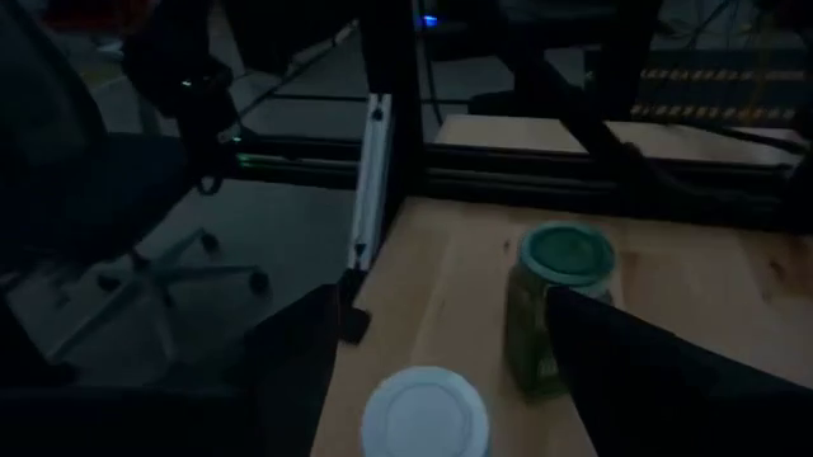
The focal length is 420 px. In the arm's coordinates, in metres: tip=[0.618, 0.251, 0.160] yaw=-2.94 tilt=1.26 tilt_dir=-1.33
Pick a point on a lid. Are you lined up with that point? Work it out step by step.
Lid: at (424, 420)
Going straight down, the gripper lands at: (462, 406)
Error right in the image ~ -0.013 m
Error up in the image ~ -0.004 m
Image right, in the arm's axes = (cos(yaw), sin(yaw)) = (cos(-2.94), sin(-2.94)) = (-0.980, -0.200)
Image up, in the arm's axes = (-sin(yaw), cos(yaw)) = (0.200, -0.980)
Move = error right * image right + error up * image up = -0.013 * (-0.980, -0.200) + (-0.004) * (0.200, -0.980) = (0.012, 0.007) m
Target = tip + move = (0.618, 0.251) + (0.012, 0.007) = (0.630, 0.258) m
Distance to move = sqrt(0.012**2 + 0.007**2) = 0.014 m
Lined up (within 0.02 m)? 0.014 < 0.02, so yes
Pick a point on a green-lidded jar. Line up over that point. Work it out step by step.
Green-lidded jar: at (565, 259)
Going straight down, the gripper lands at: (462, 406)
Error right in the image ~ 0.055 m
Error up in the image ~ 0.067 m
Image right, in the arm's axes = (cos(yaw), sin(yaw)) = (cos(-2.94), sin(-2.94)) = (-0.980, -0.200)
Image up, in the arm's axes = (-sin(yaw), cos(yaw)) = (0.200, -0.980)
Move = error right * image right + error up * image up = 0.055 * (-0.980, -0.200) + 0.067 * (0.200, -0.980) = (-0.040, -0.077) m
Target = tip + move = (0.618, 0.251) + (-0.040, -0.077) = (0.578, 0.174) m
Distance to move = sqrt((-0.040)**2 + (-0.077)**2) = 0.087 m
Lined up already (within 0.02 m)? 0.087 >= 0.02, so no
